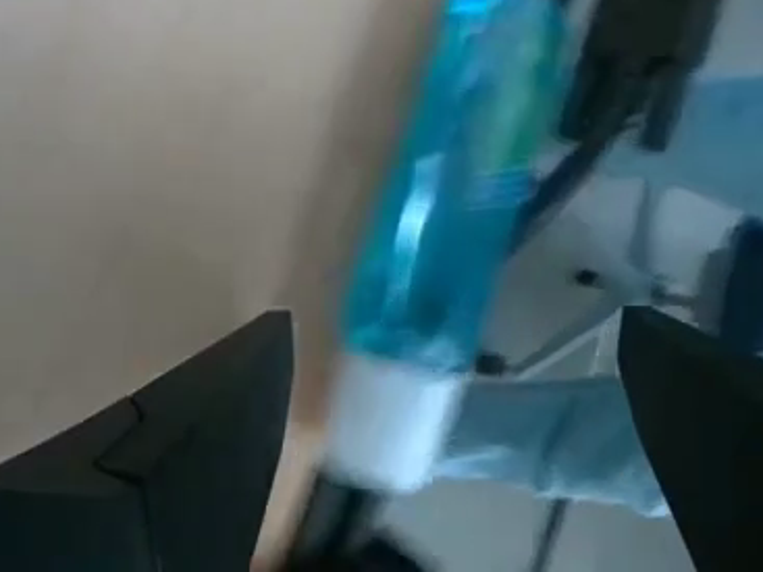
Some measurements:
Q1. Side offset from my fingertips to the white cap at 396,398? A rough figure will do.
A1. 11 mm left

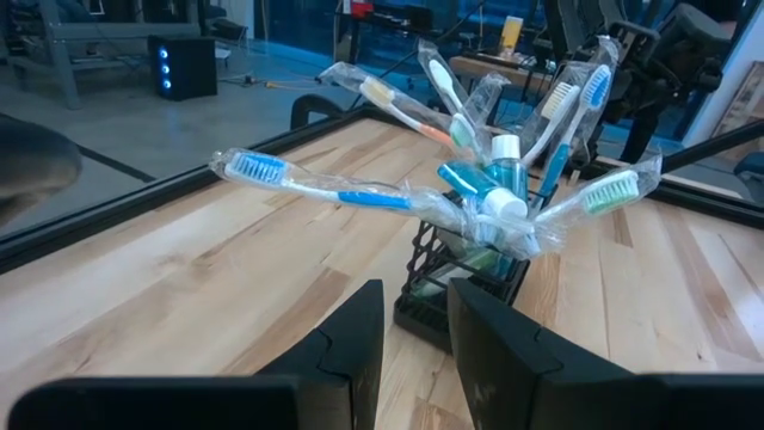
Q2. Side offset from my fingertips to the white cap at 503,203? A rough figure will do.
A2. 57 mm right

